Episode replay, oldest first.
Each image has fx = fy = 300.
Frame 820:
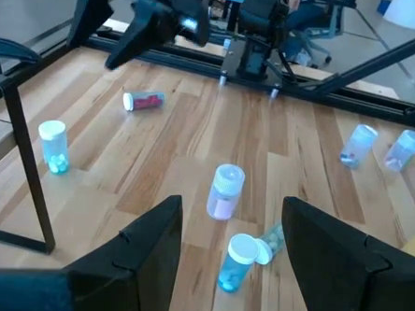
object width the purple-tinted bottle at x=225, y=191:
33 mm.
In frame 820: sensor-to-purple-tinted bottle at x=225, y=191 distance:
321 mm.
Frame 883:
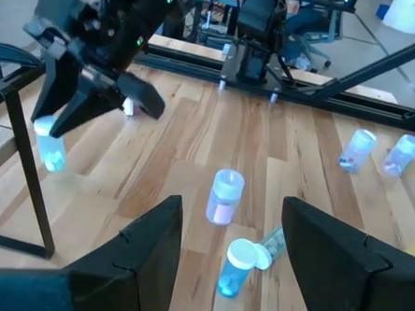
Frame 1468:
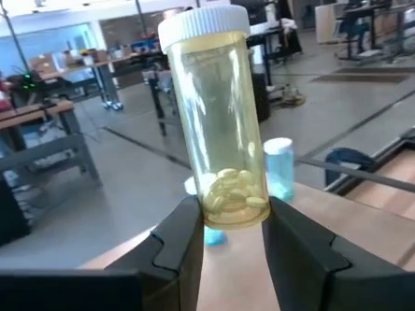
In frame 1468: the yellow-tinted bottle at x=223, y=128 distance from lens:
94 mm.
